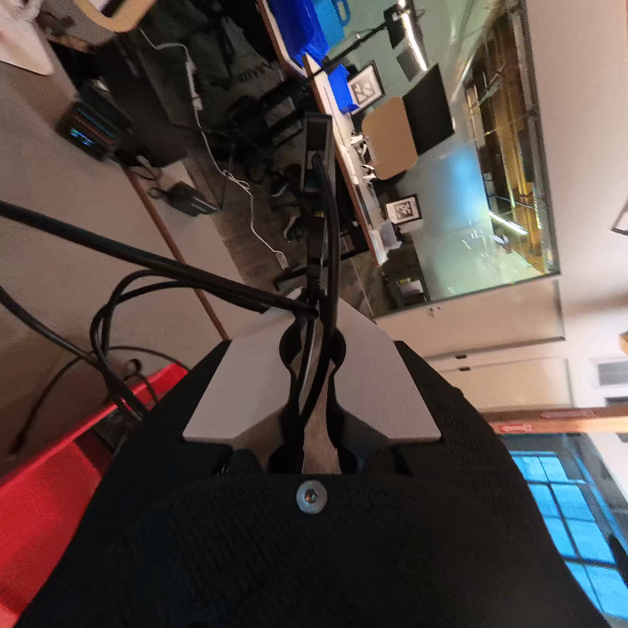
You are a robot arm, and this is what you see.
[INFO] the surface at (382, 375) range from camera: 3.2 inches
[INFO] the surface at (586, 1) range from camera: 90.5 inches
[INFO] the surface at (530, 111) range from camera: 109.6 inches
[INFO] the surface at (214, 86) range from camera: 79.1 inches
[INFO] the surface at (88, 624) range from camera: 1.5 inches
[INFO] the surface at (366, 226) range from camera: 64.3 inches
